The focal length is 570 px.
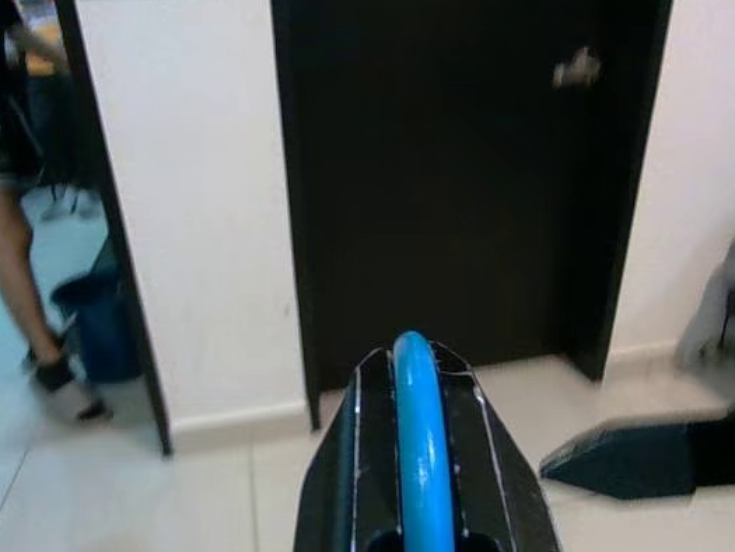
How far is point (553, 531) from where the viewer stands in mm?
71

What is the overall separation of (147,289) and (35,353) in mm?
433

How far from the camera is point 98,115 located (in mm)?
982

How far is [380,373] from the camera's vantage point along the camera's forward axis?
0.300 feet

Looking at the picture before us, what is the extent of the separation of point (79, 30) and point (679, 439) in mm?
1041

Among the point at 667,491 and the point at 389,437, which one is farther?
the point at 667,491

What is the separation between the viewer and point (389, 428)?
8.1 centimetres

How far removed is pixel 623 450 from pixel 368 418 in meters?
0.160

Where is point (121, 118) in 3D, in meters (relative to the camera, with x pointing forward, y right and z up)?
(0.990, -0.438, 0.280)

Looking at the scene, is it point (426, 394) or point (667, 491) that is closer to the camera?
point (426, 394)

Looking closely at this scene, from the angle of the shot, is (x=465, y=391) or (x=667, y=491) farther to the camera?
(x=667, y=491)

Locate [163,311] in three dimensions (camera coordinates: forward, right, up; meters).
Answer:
(1.128, -0.411, -0.070)

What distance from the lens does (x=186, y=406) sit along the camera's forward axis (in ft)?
3.948

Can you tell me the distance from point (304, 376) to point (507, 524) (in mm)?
1203

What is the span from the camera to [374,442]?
7.8 centimetres

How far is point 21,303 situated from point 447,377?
144.2 cm

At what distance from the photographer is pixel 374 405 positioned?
84mm

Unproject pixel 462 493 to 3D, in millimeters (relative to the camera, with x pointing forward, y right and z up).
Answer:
(71, 12, -27)

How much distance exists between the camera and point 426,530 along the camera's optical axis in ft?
0.213

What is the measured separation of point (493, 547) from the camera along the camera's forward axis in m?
0.066

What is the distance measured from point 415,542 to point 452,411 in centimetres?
2.3
